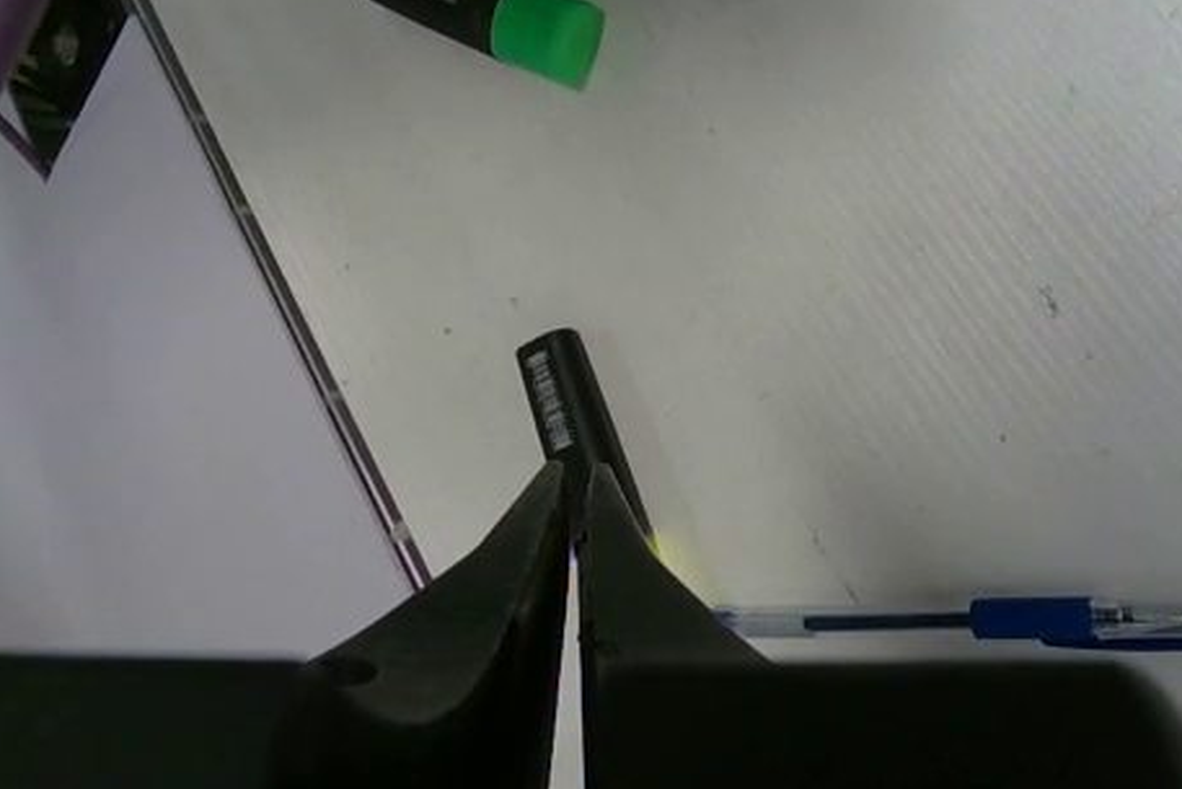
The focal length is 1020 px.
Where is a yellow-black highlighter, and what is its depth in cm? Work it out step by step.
Position in the image: (572, 402)
Endpoints: (544, 455), (614, 430)
Size in the image = √((614 - 544)² + (455 - 430)²) = 74 px
Physical size ≈ 2.5 cm
Distance = focal length × physical size / size in the image = 1020 × 2.5 / 74 = 34.5 cm
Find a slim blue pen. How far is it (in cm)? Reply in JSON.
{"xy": [1007, 622], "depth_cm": 25.8}
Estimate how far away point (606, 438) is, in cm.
32.7
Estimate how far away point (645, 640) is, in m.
0.085
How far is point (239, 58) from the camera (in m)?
0.432
